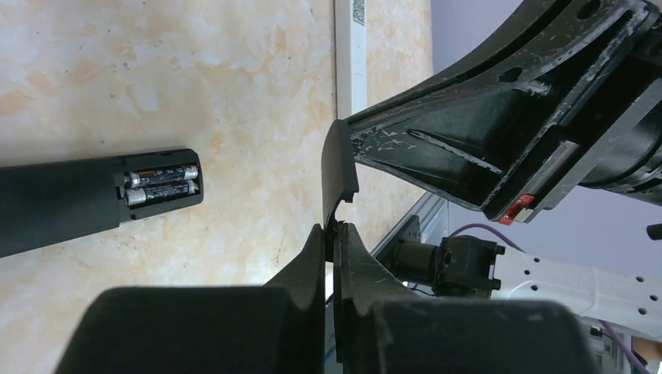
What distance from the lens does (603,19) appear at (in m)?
0.119

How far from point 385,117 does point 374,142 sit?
0.013m

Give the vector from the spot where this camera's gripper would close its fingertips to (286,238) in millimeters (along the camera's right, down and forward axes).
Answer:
(-47, 29, 171)

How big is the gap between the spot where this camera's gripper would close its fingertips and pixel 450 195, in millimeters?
62

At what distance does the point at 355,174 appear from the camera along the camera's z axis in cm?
12.3

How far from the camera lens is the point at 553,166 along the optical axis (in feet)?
0.479

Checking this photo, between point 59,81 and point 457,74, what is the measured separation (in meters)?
0.193

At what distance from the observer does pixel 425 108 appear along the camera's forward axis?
0.148 metres

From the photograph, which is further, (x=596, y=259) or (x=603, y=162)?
(x=596, y=259)

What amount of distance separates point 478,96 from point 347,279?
0.099 meters

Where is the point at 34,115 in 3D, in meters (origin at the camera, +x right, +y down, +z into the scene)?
(-0.143, -0.034, 0.157)

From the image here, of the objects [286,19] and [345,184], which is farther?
[286,19]

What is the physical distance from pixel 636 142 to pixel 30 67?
0.280 metres

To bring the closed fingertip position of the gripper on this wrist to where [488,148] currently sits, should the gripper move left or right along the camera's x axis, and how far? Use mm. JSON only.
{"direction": "right", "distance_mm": 74}

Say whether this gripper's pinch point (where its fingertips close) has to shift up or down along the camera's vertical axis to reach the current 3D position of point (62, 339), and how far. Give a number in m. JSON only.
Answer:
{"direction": "down", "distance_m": 0.060}

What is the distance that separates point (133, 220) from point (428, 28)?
0.579 m

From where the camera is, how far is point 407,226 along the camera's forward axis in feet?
1.848

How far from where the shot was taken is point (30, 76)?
15.5 centimetres

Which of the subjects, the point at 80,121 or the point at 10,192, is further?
the point at 80,121

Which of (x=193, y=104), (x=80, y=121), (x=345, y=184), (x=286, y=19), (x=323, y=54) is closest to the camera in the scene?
(x=345, y=184)

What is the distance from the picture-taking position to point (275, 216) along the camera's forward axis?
0.305 meters

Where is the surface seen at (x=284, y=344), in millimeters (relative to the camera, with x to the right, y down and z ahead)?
(-5, 15, 31)

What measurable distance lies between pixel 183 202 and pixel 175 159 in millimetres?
28

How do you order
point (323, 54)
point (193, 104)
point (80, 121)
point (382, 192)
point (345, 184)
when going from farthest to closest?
point (382, 192), point (323, 54), point (193, 104), point (80, 121), point (345, 184)

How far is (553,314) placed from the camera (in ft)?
0.109

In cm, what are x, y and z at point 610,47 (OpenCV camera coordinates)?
(10.1, -5.2, 12.3)

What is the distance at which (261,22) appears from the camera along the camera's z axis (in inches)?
10.67
